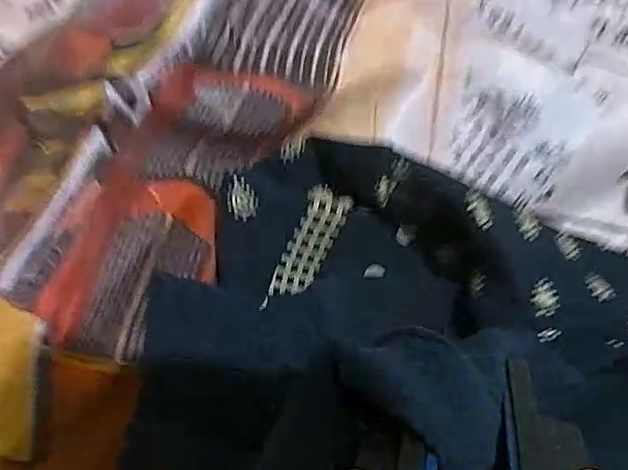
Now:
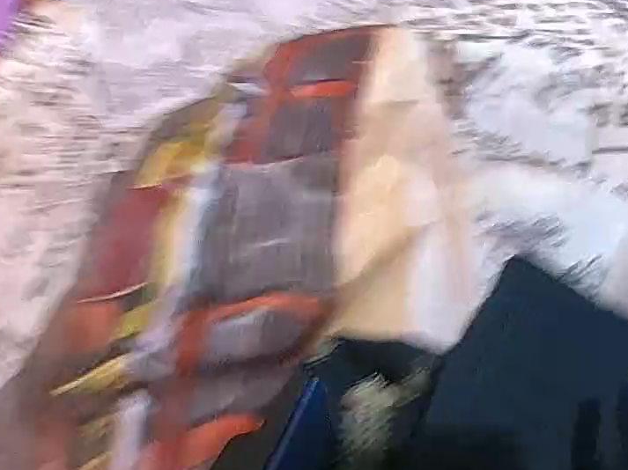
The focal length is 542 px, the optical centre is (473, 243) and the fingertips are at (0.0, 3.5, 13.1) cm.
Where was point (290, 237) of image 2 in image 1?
[294, 37]
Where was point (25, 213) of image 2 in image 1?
out of view
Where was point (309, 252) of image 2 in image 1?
[307, 55]
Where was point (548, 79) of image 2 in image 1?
out of view
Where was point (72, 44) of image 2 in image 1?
out of view
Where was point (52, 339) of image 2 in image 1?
[35, 54]
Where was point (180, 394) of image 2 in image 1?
[137, 146]
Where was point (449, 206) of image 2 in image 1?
[445, 61]
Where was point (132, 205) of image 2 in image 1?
out of view
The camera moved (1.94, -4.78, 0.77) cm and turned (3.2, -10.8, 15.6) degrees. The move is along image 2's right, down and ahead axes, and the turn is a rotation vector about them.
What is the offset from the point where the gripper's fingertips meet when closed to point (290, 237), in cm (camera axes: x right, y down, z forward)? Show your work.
Match in image 1: (294, 37)
Lens distortion: too large to triangulate
Estimated depth ≈ 19.0 cm
Right of the camera ≈ -6.7 cm
Down from the camera ≈ -0.2 cm
Offset = (right, down, depth) - fingertips = (-6.7, -0.2, 19.0) - (0.0, 3.5, 13.1) = (-6.7, -3.7, 5.9) cm
Between the fingers? no
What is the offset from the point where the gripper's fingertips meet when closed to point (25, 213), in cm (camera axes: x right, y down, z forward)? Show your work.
Match in image 1: out of view, so can't triangulate
Estimated depth ≈ 15.8 cm
Right of the camera ≈ -17.6 cm
Down from the camera ≈ -1.2 cm
Offset = (right, down, depth) - fingertips = (-17.6, -1.2, 15.8) - (0.0, 3.5, 13.1) = (-17.6, -4.7, 2.7) cm
Between the fingers? no
